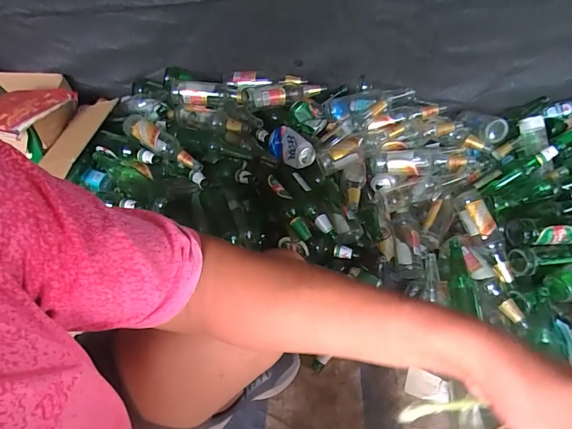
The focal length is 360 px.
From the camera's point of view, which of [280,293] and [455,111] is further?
[455,111]

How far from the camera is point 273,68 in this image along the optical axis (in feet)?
3.789

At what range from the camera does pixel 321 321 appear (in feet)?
1.026

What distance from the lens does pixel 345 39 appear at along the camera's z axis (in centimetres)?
106.0

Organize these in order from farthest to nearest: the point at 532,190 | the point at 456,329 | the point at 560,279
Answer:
the point at 532,190
the point at 560,279
the point at 456,329

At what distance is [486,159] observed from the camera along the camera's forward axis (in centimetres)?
109.7

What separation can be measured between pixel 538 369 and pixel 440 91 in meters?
1.045

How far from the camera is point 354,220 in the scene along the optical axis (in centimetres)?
98.4

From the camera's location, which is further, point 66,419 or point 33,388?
point 66,419

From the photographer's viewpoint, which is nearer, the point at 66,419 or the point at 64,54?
the point at 66,419

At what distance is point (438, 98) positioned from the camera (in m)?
1.141

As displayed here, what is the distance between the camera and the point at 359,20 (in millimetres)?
1022

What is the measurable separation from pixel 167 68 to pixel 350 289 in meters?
1.060

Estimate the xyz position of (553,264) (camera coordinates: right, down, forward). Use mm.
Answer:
(633, 118, 857)

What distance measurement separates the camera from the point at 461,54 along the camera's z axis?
40.82 inches

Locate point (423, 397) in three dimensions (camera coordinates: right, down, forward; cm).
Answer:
(31.0, 41.3, 81.7)

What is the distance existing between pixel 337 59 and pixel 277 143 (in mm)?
336

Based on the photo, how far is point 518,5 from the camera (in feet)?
3.018

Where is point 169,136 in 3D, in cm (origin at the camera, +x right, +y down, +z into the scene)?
(-33.7, -22.6, 104.4)

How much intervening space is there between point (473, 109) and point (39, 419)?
4.156 ft

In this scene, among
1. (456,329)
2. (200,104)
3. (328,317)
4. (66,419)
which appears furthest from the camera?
(200,104)

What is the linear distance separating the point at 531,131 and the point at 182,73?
41.37 inches

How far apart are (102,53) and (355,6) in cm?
78.4
